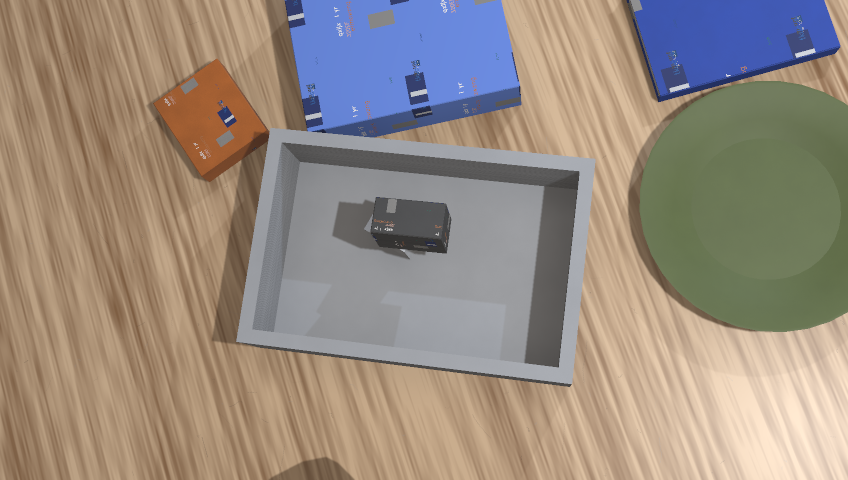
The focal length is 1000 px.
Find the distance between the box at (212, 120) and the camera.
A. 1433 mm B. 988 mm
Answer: B
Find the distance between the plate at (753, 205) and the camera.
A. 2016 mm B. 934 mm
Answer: B
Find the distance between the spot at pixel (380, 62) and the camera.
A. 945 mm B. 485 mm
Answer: A
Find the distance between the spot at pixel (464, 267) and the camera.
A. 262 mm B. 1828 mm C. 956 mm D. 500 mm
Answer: C
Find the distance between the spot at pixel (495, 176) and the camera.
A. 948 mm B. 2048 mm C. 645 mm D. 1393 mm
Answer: A
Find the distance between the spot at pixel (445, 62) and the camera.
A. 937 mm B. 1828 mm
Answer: A
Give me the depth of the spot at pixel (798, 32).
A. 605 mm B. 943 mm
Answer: B
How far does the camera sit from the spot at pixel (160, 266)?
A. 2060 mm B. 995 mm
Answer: B
